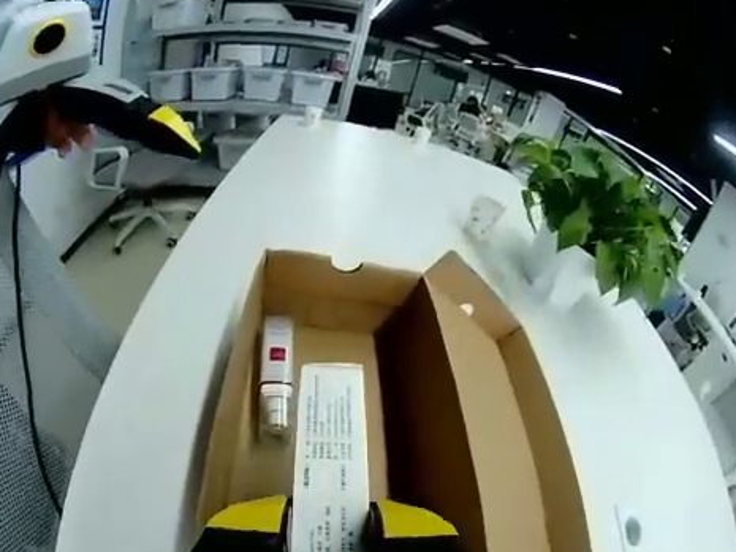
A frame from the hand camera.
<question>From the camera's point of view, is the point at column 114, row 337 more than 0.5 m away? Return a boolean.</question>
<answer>False</answer>
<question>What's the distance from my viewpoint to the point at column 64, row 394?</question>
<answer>Estimated at 0.197 m.</answer>
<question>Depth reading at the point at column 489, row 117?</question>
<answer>Somewhere near 5.476 m.</answer>
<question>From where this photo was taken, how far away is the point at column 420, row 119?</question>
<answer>Roughly 4.655 m.</answer>
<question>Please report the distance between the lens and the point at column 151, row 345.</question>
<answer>Roughly 0.275 m.</answer>
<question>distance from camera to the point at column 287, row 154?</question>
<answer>It's roughly 0.849 m from the lens.</answer>
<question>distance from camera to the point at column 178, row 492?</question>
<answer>Its depth is about 0.177 m.</answer>
